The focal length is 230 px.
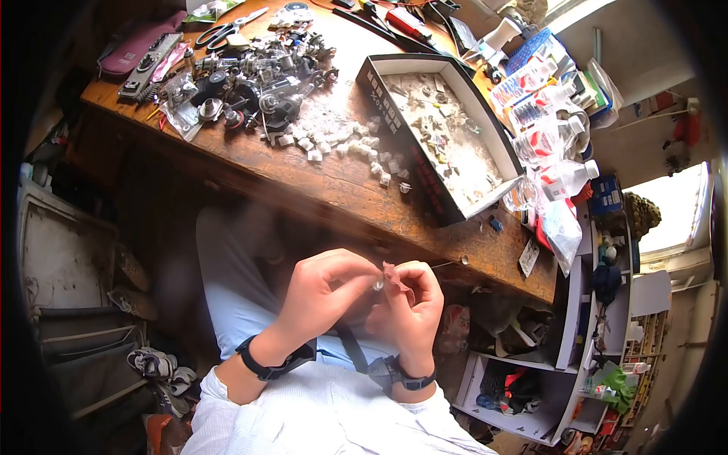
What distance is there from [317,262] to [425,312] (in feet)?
0.450

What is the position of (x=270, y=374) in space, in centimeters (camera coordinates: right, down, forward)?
(-13.1, 18.8, 23.5)

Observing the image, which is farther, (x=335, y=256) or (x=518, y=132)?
(x=518, y=132)

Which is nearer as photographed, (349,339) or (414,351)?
(414,351)

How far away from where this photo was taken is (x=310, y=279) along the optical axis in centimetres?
22.1

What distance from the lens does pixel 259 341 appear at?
0.230 meters

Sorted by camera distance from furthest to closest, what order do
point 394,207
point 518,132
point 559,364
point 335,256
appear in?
point 559,364 > point 518,132 > point 394,207 > point 335,256

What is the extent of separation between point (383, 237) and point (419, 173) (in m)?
0.140

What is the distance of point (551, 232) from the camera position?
17.25 inches

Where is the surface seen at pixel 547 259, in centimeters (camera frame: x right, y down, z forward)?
(48.2, 8.8, 51.2)

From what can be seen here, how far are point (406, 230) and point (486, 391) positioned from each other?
160.4cm

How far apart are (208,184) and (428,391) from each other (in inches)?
20.12

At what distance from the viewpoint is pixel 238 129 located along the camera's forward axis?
10.80 inches

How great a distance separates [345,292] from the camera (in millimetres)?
240

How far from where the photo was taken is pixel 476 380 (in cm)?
123.2

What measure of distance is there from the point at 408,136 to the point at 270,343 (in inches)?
12.79

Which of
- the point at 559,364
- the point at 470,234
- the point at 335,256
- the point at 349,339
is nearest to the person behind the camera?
the point at 335,256

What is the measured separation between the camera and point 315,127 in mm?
317

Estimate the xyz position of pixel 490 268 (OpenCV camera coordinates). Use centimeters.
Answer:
(22.5, 7.8, 40.6)

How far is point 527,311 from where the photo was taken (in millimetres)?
1224

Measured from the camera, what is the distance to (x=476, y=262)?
1.292 feet

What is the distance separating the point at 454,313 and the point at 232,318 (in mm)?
1175
